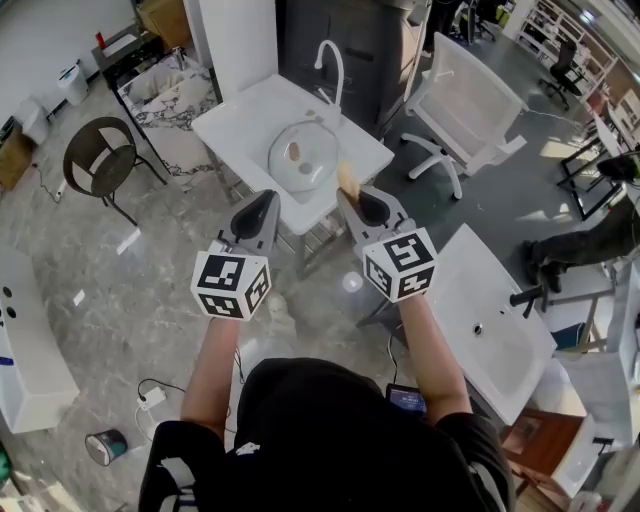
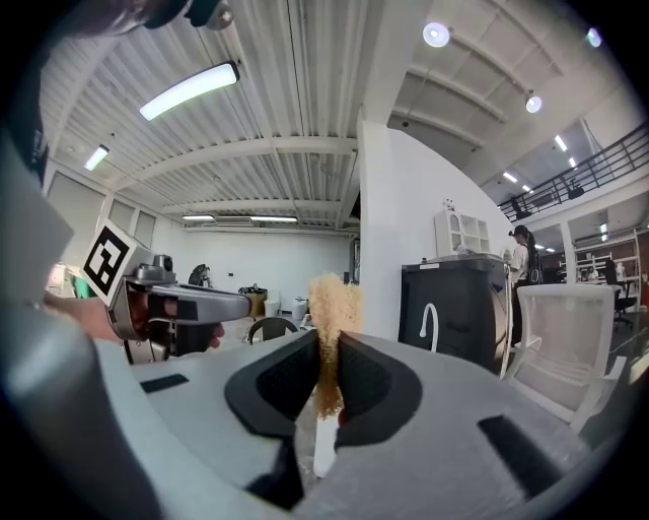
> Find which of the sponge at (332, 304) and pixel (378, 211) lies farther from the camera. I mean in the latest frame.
Pixel (378, 211).
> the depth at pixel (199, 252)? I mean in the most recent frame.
Around 4.64 m.
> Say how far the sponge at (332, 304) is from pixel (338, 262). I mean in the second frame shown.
Around 4.72 m.
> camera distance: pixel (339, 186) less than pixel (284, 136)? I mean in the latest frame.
Nope.
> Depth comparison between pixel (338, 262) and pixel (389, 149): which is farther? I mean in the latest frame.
Pixel (338, 262).
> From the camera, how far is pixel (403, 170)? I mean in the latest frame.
Around 2.21 m.
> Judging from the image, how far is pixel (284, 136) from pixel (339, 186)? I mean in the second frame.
Around 1.44 m.
